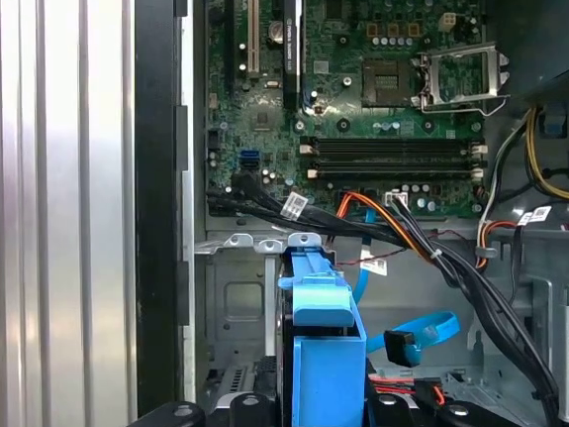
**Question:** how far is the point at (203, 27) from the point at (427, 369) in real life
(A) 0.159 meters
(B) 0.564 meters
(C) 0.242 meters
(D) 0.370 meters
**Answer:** D

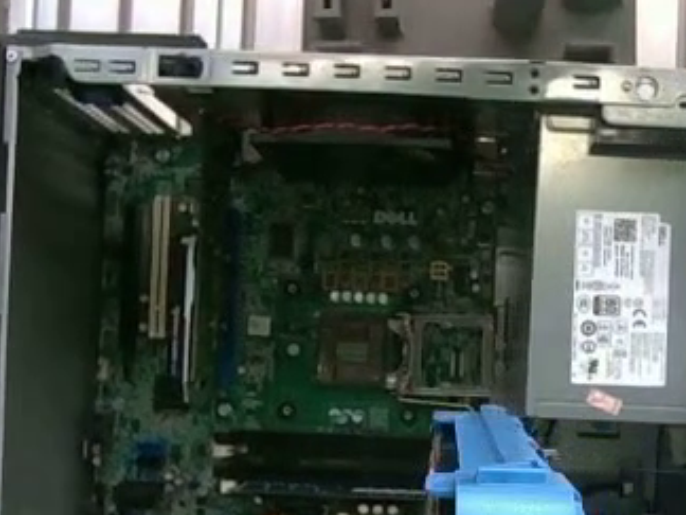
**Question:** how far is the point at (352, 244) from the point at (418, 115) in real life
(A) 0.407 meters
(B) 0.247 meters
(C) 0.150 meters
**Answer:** C

